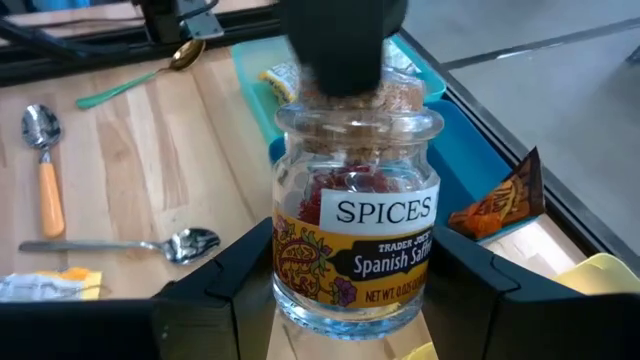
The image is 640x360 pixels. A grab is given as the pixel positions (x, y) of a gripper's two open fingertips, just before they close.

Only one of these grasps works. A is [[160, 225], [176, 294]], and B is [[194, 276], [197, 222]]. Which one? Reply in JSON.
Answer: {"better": "B", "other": "slips"}

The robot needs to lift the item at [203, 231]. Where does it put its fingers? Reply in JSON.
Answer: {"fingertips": [[188, 225], [198, 272]]}

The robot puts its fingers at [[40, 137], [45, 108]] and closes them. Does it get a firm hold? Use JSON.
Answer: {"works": false, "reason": "finger_hits_object"}

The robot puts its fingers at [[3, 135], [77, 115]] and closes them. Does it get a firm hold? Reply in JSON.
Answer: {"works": true}

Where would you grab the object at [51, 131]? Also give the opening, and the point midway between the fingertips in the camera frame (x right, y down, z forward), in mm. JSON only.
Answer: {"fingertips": [[14, 137], [70, 122]], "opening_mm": 61, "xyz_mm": [-351, -62, 412]}

